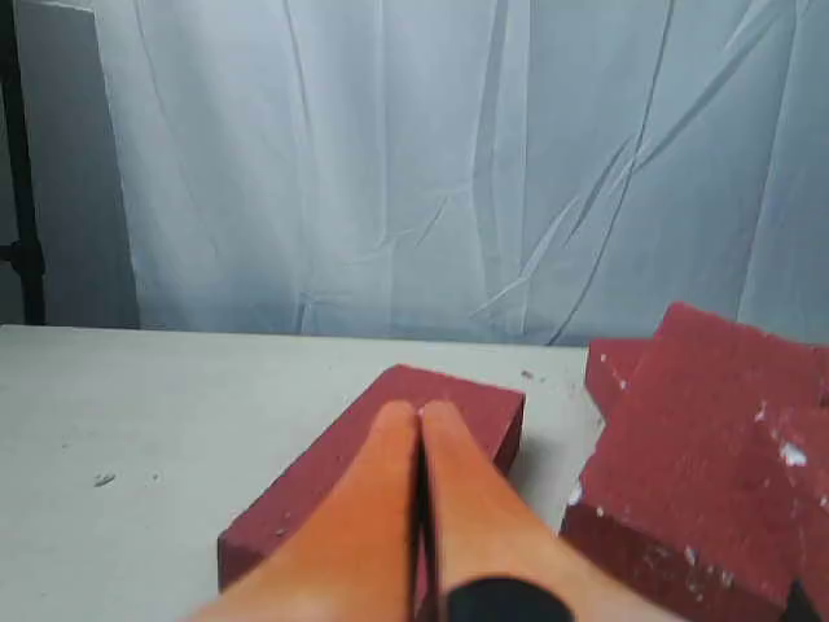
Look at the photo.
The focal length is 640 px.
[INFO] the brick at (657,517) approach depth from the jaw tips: 200 millimeters.
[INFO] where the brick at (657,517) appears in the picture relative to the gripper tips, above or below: Below.
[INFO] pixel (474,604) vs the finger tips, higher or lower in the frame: Lower.
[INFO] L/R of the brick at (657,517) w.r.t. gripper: Right.
